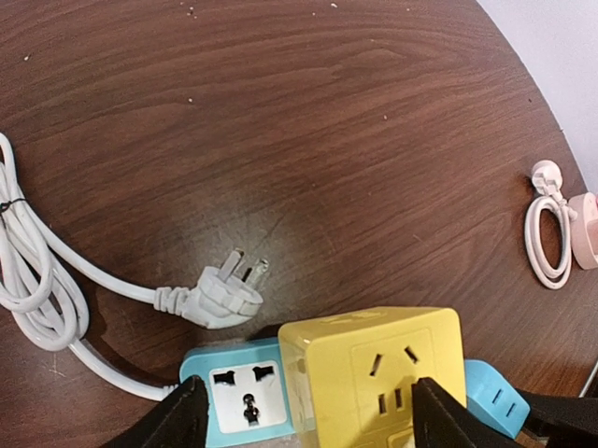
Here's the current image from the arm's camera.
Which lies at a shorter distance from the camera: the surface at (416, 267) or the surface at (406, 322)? The surface at (406, 322).
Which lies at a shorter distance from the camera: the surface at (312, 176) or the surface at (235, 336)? The surface at (235, 336).
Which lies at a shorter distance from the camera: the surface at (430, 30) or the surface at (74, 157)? The surface at (74, 157).
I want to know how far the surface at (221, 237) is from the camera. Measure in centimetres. That's 17.8 cm.
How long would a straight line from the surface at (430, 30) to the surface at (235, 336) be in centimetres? It's about 37.1 cm.
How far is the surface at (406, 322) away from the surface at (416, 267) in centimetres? Around 12.6 cm, point to point.
